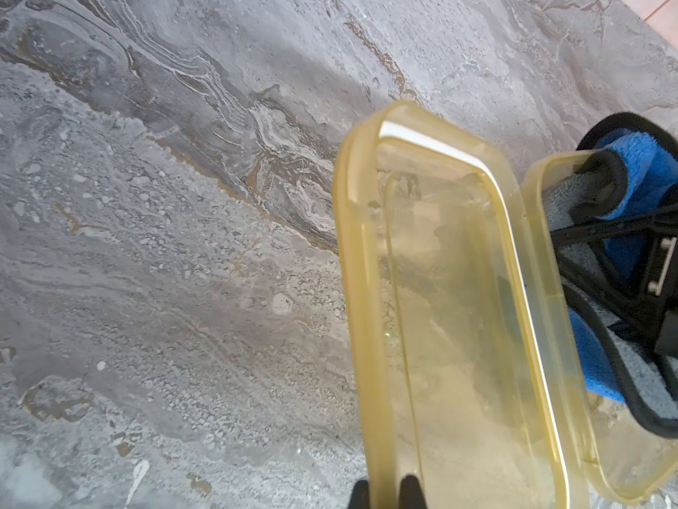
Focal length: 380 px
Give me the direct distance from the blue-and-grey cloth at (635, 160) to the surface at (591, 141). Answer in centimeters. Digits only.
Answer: 3.8
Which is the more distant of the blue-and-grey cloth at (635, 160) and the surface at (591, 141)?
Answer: surface at (591, 141)
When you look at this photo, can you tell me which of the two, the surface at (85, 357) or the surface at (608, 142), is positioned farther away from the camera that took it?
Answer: surface at (608, 142)
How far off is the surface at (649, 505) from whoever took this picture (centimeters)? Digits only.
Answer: 23.3
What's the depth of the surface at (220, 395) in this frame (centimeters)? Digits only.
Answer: 18.0
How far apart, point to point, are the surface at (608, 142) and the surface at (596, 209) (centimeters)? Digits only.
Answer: 4.1
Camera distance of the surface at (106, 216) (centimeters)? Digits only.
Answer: 18.6
